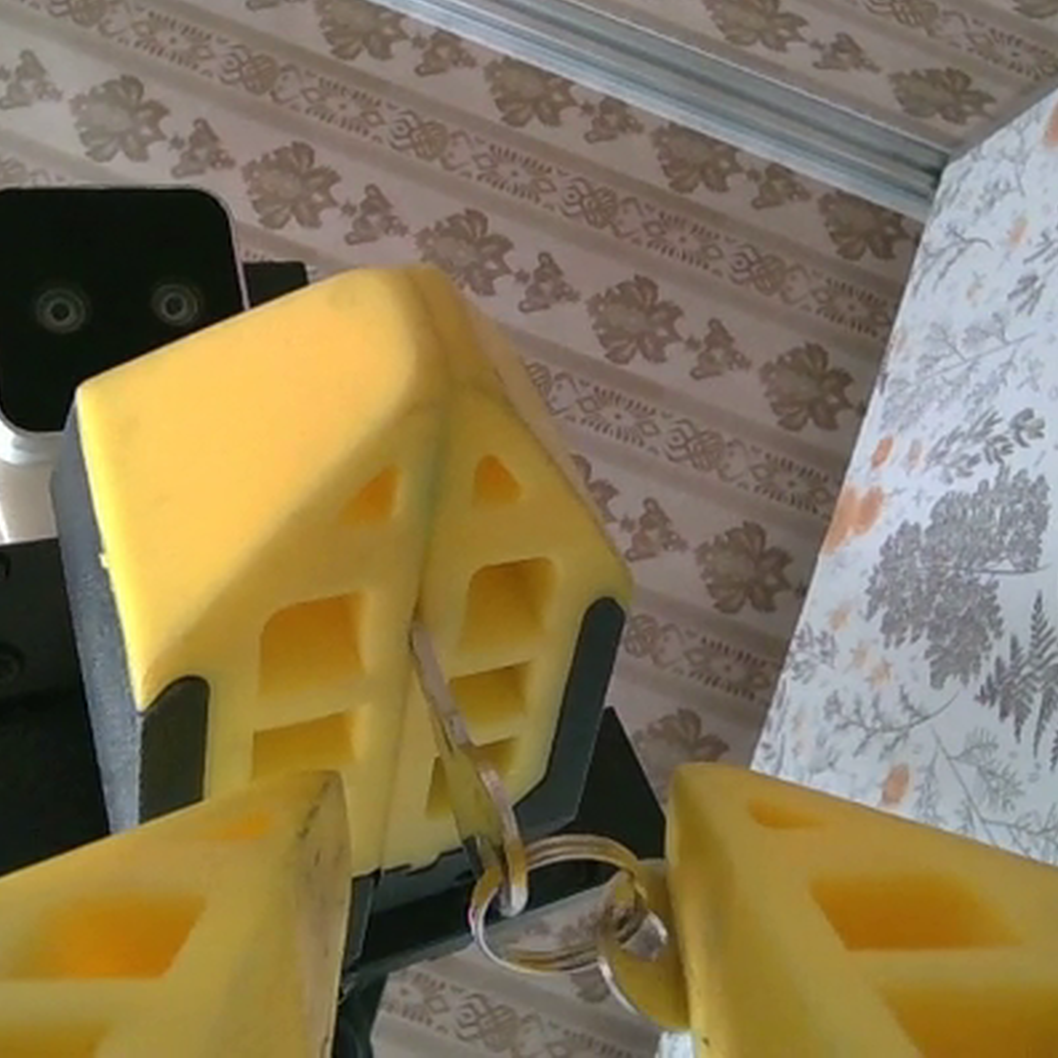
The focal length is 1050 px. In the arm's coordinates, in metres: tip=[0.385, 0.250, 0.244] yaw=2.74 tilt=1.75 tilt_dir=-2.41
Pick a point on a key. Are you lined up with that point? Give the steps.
Key: pixel (449, 742)
Going straight down, the gripper lands at: (508, 814)
Offset right in the picture ≈ 0.001 m
Offset up in the picture ≈ 0.007 m
Picture right, in the arm's axes = (cos(yaw), sin(yaw)) = (cos(2.74), sin(2.74)) = (-0.920, 0.391)
Picture up, in the arm's axes = (-sin(yaw), cos(yaw)) = (-0.391, -0.920)
Move = offset right * picture right + offset up * picture up = 0.001 * (-0.920, 0.391) + 0.007 * (-0.391, -0.920) = (-0.004, -0.006) m
Target = tip + move = (0.385, 0.250) + (-0.004, -0.006) = (0.381, 0.244) m
Length of the move = sqrt((-0.004)^2 + (-0.006)^2) = 0.007 m
Lined up (within 0.02 m)? 0.007 < 0.02, so yes
